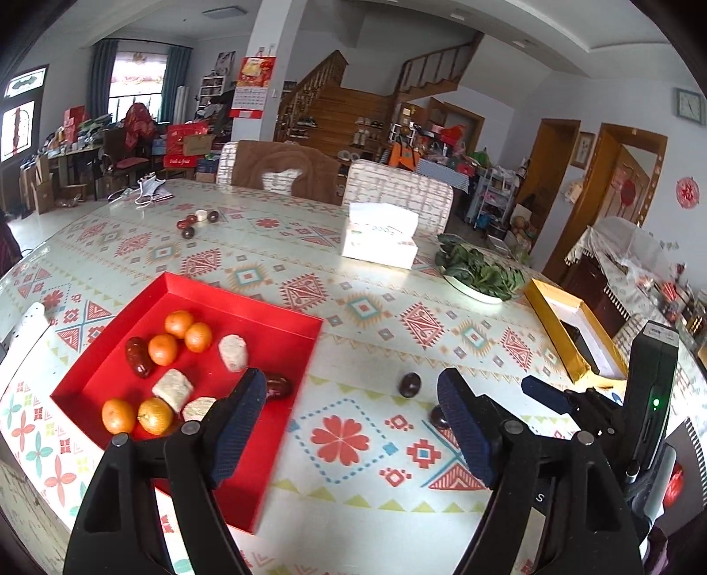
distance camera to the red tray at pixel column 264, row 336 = 314 millimeters.
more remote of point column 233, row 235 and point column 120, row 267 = Point column 233, row 235.
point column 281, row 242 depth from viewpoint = 518 millimeters.
